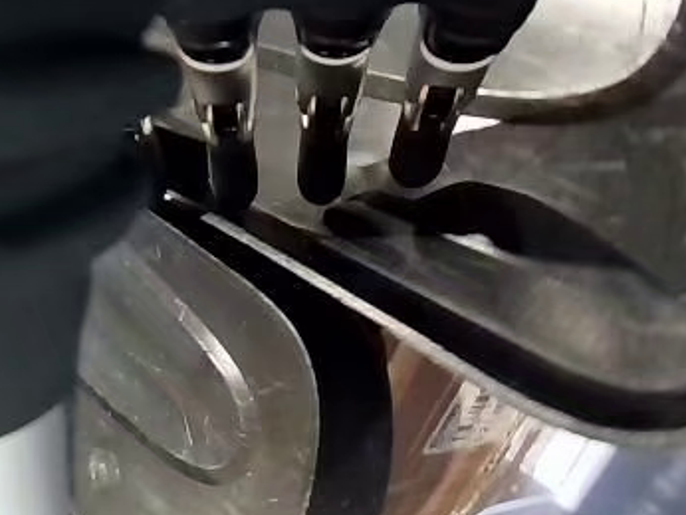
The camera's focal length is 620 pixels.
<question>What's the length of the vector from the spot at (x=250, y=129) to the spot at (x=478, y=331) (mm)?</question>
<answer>68 mm</answer>
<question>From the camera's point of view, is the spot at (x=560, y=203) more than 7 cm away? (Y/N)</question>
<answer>Y</answer>
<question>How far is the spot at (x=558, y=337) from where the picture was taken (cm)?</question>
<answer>12.1 cm</answer>
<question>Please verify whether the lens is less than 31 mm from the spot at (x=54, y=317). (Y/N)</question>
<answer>N</answer>
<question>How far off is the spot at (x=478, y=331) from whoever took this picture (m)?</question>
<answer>0.120 m</answer>
